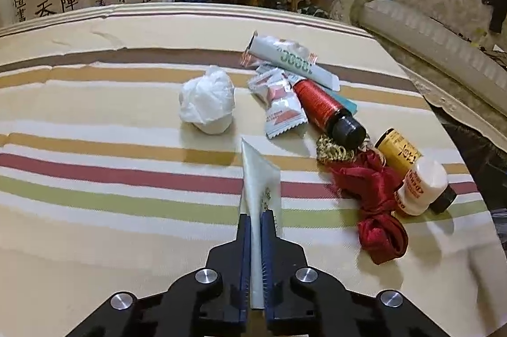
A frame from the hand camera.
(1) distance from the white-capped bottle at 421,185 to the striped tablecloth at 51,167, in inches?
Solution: 9.1in
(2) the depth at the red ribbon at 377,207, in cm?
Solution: Close to 13.5cm.
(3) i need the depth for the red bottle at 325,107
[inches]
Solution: That's 7.3in.
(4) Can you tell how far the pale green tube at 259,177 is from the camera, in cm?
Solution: The camera is 13.3cm from the pale green tube at 259,177.
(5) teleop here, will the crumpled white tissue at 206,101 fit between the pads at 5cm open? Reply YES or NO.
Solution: YES
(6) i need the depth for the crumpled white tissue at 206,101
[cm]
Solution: Its depth is about 16.5cm.
